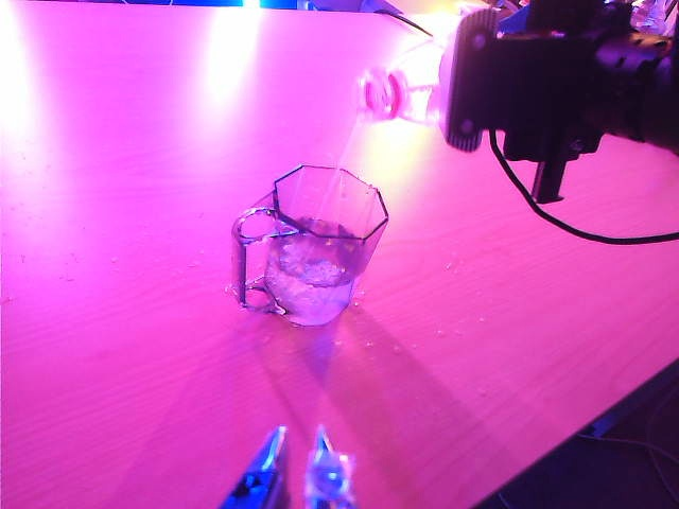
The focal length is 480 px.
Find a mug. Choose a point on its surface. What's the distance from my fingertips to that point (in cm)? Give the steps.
Where the fingertips would meet: at (301, 448), depth ~ 9.5 cm
Mug: at (305, 241), depth ~ 31.0 cm
Ahead = object depth - fingertip depth = 31.0 - 9.5 = 21.5 cm
Right of the fingertips ~ -1.9 cm
Down from the fingertips ~ -4.7 cm
Distance = sqrt(ahead**2 + right**2 + down**2) = sqrt(21.5**2 + (-1.9)**2 + (-4.7)**2) = 22.1 cm
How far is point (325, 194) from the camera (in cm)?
37.3
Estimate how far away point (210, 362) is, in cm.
33.9
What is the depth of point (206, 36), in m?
0.74
